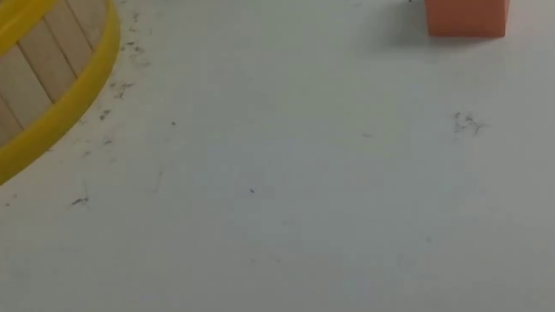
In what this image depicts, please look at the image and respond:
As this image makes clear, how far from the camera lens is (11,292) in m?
0.298

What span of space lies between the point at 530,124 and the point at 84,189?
18.4cm

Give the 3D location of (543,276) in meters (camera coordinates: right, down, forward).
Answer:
(0.086, 0.039, 0.246)

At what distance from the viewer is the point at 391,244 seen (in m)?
0.269

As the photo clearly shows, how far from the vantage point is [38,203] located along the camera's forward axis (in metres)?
0.329

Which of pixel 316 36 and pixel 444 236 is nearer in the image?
pixel 444 236

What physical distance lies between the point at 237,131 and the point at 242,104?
0.057 feet

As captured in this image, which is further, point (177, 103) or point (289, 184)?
point (177, 103)

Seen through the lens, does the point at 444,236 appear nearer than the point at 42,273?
Yes

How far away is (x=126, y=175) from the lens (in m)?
0.328

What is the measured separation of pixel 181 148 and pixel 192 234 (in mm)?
49

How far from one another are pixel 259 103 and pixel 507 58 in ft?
0.355

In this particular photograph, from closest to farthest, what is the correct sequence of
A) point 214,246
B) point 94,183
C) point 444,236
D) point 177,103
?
1. point 444,236
2. point 214,246
3. point 94,183
4. point 177,103

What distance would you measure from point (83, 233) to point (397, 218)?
12.5 centimetres

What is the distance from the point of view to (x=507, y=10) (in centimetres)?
32.3

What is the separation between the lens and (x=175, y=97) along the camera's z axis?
356mm

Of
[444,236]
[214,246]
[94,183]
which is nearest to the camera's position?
[444,236]

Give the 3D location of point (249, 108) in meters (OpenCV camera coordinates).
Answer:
(-0.012, -0.021, 0.338)

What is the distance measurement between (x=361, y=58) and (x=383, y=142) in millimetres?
55

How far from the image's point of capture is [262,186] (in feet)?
0.996

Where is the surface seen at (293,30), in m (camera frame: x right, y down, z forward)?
(0.008, -0.061, 0.370)

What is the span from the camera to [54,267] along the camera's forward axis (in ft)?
0.988

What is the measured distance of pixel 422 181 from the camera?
28.5 centimetres
